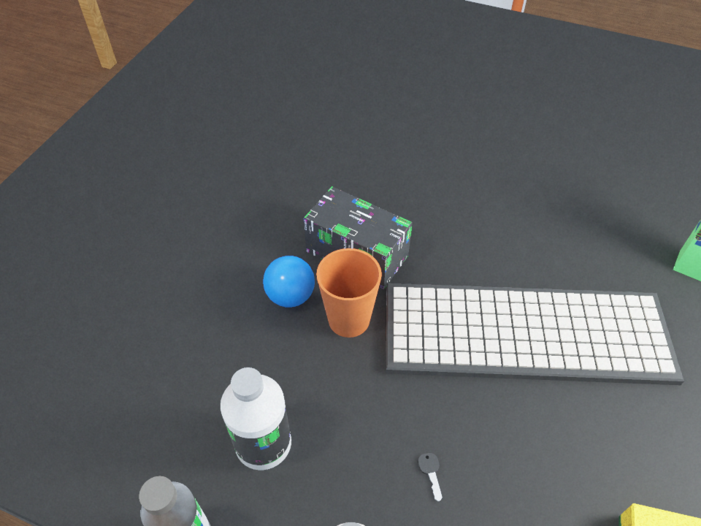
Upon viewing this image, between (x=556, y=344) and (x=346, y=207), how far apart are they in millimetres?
321

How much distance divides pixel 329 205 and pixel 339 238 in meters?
0.053

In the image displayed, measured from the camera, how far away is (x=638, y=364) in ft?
2.519

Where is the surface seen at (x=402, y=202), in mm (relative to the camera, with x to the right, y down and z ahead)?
(79, -91, 956)

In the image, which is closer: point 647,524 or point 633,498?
point 647,524

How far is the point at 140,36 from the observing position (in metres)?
2.842

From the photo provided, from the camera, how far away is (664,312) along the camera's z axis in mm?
835

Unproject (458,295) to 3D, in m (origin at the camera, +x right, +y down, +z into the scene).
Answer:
(0.141, 0.043, 0.830)

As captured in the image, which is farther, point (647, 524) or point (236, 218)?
point (236, 218)

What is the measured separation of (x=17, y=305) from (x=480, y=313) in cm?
61.0

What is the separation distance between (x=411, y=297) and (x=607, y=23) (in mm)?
2631

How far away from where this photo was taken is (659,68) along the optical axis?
116.6 centimetres

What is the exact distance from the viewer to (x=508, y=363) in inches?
30.27

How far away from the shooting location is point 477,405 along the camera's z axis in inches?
29.66

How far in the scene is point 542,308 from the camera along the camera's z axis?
818mm

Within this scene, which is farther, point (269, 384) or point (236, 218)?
point (236, 218)

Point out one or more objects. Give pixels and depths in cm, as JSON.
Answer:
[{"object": "cup", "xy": [349, 283], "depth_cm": 81.1}, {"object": "keyboard", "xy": [529, 334], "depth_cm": 79.8}]

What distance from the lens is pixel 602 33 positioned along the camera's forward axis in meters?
1.236
